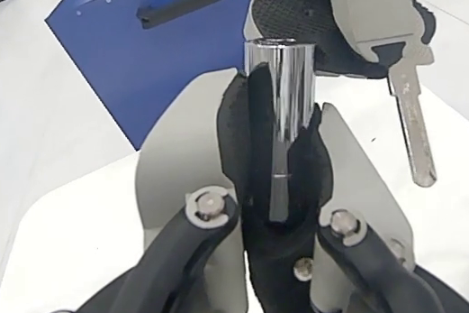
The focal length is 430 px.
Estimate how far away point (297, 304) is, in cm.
10.6
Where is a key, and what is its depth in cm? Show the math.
Location: (418, 138)
Endpoints: (400, 61), (423, 187)
Apparent size = √((423 − 400)² + (187 − 61)²) = 128 px
True size ≈ 3.7 cm
Distance from the camera = focal length × true size / apparent size = 430 × 3.7 / 128 = 12.4 cm
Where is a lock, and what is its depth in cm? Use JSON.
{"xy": [282, 102], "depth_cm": 11.2}
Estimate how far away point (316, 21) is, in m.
0.129
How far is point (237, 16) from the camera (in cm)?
65.8
